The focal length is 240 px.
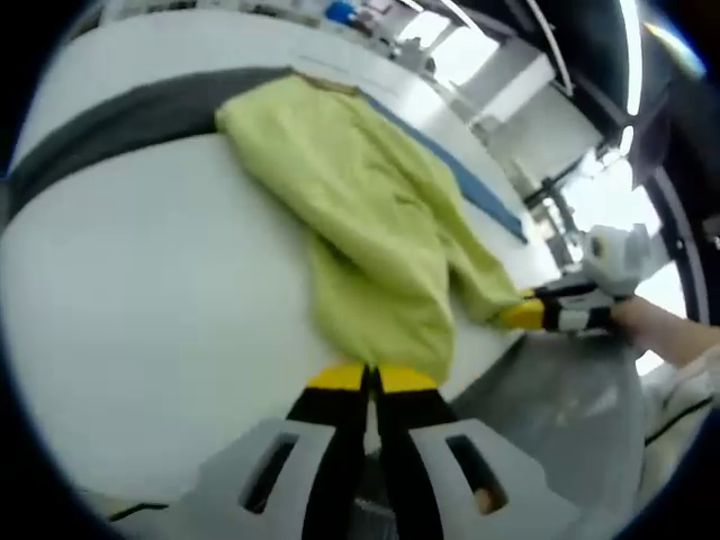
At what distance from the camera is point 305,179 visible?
14.0 cm

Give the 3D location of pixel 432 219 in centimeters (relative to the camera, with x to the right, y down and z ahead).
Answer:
(5.8, -4.1, 21.5)

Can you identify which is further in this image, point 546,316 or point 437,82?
point 437,82

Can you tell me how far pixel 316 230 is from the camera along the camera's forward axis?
5.65 inches

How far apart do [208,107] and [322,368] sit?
0.749 feet

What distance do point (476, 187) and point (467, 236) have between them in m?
0.23

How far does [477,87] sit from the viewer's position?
3.09 m

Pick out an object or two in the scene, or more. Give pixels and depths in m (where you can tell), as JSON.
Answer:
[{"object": "blue strip", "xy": [479, 186], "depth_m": 0.422}, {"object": "yellow-green garment", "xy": [370, 226]}, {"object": "white table", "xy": [145, 304]}, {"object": "dark grey strip", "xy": [113, 124]}]

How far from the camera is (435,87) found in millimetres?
2208

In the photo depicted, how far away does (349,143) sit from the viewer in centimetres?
22.6

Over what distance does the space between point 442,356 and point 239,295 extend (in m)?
0.12

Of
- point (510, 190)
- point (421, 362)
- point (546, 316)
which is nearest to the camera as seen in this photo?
point (421, 362)

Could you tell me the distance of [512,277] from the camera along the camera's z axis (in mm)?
314

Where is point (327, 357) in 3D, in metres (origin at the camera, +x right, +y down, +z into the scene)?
(-0.022, 0.049, 0.119)

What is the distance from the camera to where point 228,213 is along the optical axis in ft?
0.41

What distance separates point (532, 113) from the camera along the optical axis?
10.038ft

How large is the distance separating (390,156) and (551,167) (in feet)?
15.09

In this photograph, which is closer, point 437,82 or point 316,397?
point 316,397
